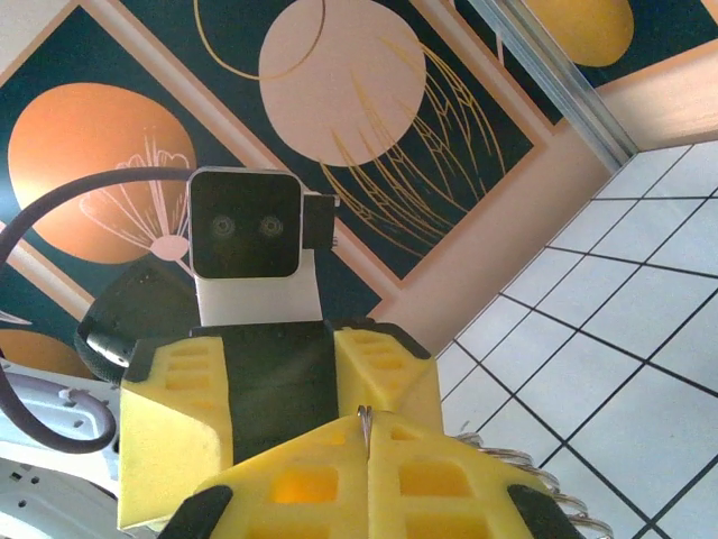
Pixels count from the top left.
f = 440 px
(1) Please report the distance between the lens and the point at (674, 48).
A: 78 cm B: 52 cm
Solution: B
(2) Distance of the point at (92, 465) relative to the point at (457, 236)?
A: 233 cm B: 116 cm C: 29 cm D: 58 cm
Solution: D
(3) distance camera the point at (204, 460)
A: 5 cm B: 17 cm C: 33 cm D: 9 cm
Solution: D
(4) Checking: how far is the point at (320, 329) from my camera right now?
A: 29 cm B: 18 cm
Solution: B
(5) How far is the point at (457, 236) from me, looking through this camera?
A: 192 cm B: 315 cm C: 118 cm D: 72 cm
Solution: D
